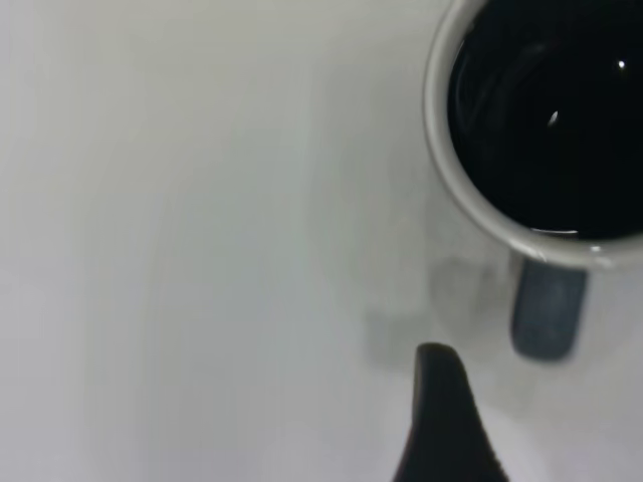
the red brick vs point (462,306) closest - not in the image
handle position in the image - (548,312)
